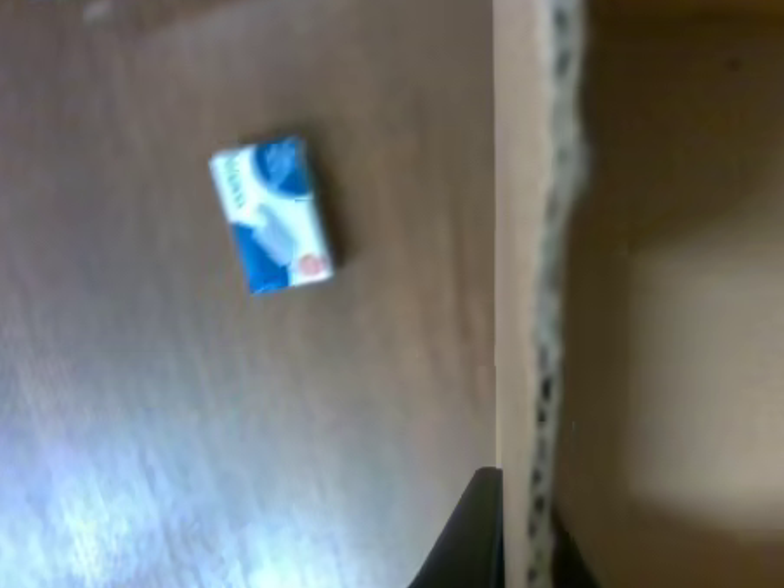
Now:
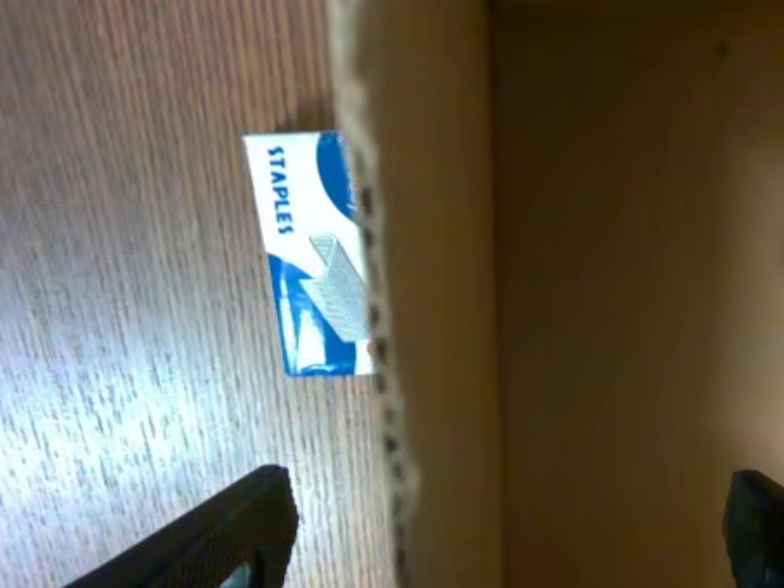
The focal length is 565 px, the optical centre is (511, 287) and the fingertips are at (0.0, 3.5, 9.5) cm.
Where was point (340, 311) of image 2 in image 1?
[275, 248]
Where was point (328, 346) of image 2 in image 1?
[268, 271]
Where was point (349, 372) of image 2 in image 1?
[284, 285]
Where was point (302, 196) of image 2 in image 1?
[249, 185]
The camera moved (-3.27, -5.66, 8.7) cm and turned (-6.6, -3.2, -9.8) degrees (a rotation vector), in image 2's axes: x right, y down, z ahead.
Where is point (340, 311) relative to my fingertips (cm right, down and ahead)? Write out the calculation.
In image 1: (275, 248)
Lens distortion: small
Corrected for the turn = (275, 248) rotated by (6.6, 3.2, 9.8) degrees = (323, 146)
Shift in y = 146 - 311 = -165 px
Pixels from centre = 146 - 287 = -141 px
Depth = (focal length × move down - pixels from centre × move ahead) / shift = (565 × (-5.66) - (-141) × 8.7) / (-165) = (-3197.9 - (-1226.7)) / (-165) = -1971.2 / (-165) = 11.9 cm
Right of the camera = (x - centre x) × depth / focal length = (340 - 511) × 11.9 / 565 = -3.6 cm
Down from the camera = (y - centre y) × depth / focal length = (311 - 287) × 11.9 / 565 = 0.5 cm
Offset = (right, down, depth) - fingertips = (-3.6, 0.5, 11.9) - (0.0, 3.5, 9.5) = (-3.6, -3.0, 2.4) cm
Would closing now pinch that exact spot? no
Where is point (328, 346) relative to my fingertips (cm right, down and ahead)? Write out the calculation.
In image 1: (268, 271)
Lens distortion: small
Corrected for the turn = (268, 271) rotated by (6.6, 3.2, 9.8) degrees = (313, 168)
Shift in y = 168 - 346 = -178 px
Pixels from centre = 168 - 287 = -119 px
Depth = (focal length × move down - pixels from centre × move ahead) / shift = (565 × (-5.66) - (-119) × 8.7) / (-178) = (-3197.9 - (-1035.3)) / (-178) = -2162.6 / (-178) = 12.1 cm
Right of the camera = (x - centre x) × depth / focal length = (328 - 511) × 12.1 / 565 = -3.9 cm
Down from the camera = (y - centre y) × depth / focal length = (346 - 287) × 12.1 / 565 = 1.3 cm
Offset = (right, down, depth) - fingertips = (-3.9, 1.3, 12.1) - (0.0, 3.5, 9.5) = (-3.9, -2.2, 2.6) cm
Would closing now pinch that exact spot? no
